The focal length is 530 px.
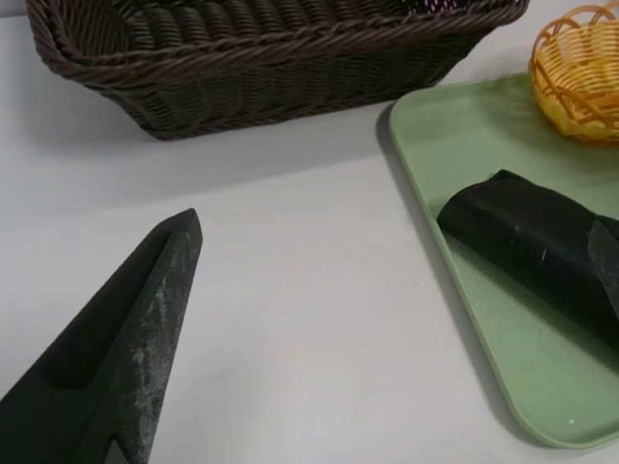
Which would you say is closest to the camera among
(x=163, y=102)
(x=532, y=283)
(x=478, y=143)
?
(x=532, y=283)

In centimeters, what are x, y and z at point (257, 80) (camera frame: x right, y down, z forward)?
(-3.1, -9.3, 32.9)

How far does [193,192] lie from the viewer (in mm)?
362

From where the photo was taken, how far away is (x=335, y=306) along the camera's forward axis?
318 mm

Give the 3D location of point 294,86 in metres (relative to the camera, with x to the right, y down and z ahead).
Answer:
(-0.009, -0.096, 0.350)

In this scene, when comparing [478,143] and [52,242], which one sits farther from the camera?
[478,143]

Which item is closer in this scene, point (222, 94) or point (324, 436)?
point (324, 436)

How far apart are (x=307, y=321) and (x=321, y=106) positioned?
0.538ft

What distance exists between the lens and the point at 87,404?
0.241ft

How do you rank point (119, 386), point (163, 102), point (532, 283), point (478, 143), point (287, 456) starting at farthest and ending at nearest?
1. point (478, 143)
2. point (163, 102)
3. point (532, 283)
4. point (287, 456)
5. point (119, 386)

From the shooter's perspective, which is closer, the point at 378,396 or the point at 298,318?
the point at 378,396

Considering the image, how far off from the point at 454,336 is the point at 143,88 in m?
0.229

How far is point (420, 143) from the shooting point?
1.249 feet

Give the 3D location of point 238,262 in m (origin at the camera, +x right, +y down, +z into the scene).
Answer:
(-0.044, 0.020, 0.334)

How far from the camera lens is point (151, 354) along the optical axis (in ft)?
0.308

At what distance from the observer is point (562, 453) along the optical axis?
272 millimetres

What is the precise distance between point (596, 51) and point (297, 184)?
0.261m

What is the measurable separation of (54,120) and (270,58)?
19.0 centimetres

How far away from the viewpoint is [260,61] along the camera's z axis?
29.8 centimetres

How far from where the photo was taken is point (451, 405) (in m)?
0.287

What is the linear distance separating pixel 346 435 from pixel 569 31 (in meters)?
0.336

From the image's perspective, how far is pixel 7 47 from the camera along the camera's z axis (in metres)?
0.434

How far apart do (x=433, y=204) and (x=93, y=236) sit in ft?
0.734
